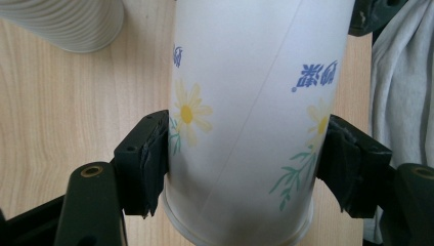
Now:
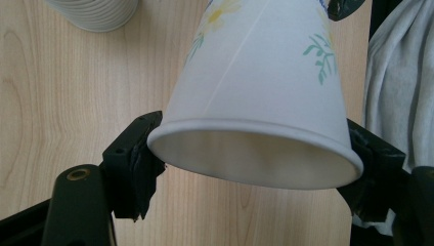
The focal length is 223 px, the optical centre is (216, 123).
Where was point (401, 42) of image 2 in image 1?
[407, 48]
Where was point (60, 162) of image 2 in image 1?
[47, 192]
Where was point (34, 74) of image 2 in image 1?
[16, 100]
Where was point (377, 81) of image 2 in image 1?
[383, 90]
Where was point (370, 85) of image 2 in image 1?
[375, 94]
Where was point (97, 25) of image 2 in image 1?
[80, 46]
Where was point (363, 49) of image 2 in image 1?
[366, 57]
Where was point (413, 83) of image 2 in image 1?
[422, 91]
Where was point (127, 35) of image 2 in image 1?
[113, 54]
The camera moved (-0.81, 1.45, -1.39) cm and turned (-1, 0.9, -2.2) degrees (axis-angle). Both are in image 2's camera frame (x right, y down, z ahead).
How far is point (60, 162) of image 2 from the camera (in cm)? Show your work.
In image 1: (47, 192)
Lens distortion: small
Without the rotation = (47, 192) rotated by (1, -0.9, 2.2) degrees = (40, 182)
Shift in x = 40 − 60 = -20 px
Pixels from centre = 40 − 216 = -176 px
Depth = (focal length × move right − pixels from centre × move ahead) ÷ shift = (223 × (-0.81) − (-176) × (-1.39)) ÷ (-20) = (-180.63 − 244.64) ÷ (-20) = -425.27 ÷ (-20) = 21.3 cm
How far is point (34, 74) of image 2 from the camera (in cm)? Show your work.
In image 1: (16, 100)
Lens distortion: small
Without the rotation = (16, 100) rotated by (1, -0.9, 2.2) degrees = (10, 88)
Shift in x = 10 − 34 = -24 px
Pixels from centre = 10 − 216 = -206 px
Depth = (focal length × move right − pixels from centre × move ahead) ÷ shift = (223 × (-0.81) − (-206) × (-1.39)) ÷ (-24) = (-180.63 − 286.34) ÷ (-24) = -466.97 ÷ (-24) = 19.5 cm
